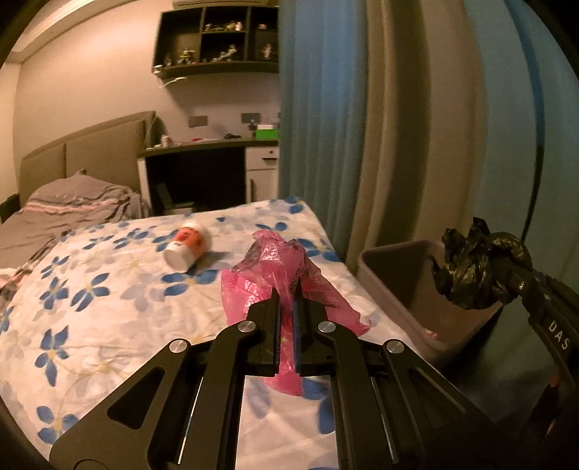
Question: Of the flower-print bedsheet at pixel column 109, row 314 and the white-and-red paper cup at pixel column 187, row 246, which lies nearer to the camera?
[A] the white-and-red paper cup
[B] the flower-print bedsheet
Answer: [B]

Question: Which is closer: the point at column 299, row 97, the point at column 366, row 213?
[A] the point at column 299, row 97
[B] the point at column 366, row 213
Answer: [B]

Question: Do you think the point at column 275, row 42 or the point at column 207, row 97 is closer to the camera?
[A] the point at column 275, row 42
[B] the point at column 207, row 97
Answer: [A]

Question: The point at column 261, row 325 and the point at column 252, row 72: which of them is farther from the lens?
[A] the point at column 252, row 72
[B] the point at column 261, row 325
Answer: [A]

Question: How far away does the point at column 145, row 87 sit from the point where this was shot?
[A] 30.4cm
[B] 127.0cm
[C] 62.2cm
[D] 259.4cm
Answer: [B]

